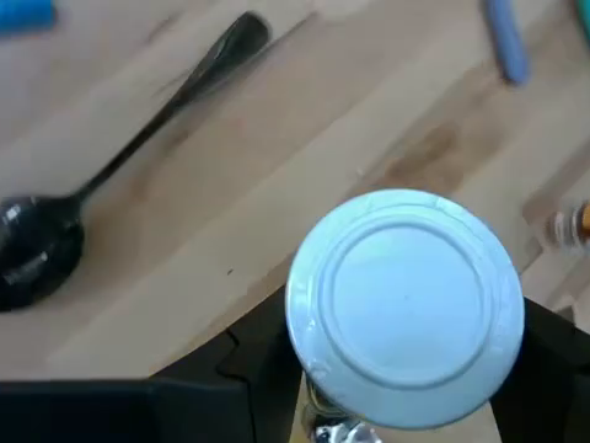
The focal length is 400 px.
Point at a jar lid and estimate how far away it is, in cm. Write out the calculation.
Position in the image: (403, 295)
Edges: (287, 308), (523, 308)
Size in the image = 523 - 287 = 236 px
True size ~ 4.3 cm
Distance = focal length * true size / size in the image = 400 * 4.3 / 236 = 7.3 cm
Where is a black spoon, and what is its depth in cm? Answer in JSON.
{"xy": [21, 245], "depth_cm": 18.0}
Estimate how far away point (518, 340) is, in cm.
7.2
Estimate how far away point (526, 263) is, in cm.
30.4
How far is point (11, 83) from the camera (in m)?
0.18
